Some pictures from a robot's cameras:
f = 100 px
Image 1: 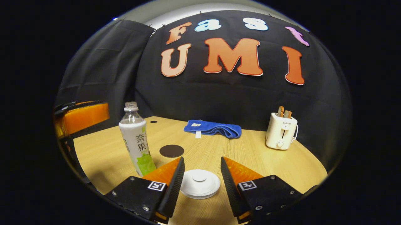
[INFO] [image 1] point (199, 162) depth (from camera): 28.6 centimeters
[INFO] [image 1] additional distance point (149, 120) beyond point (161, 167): 65.5 centimeters
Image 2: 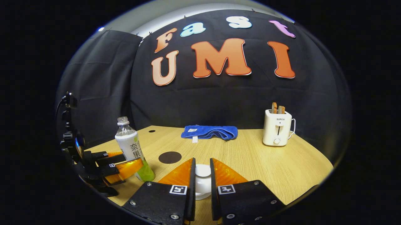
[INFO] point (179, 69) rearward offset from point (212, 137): 8.4 centimeters
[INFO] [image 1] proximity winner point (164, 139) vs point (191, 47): point (164, 139)
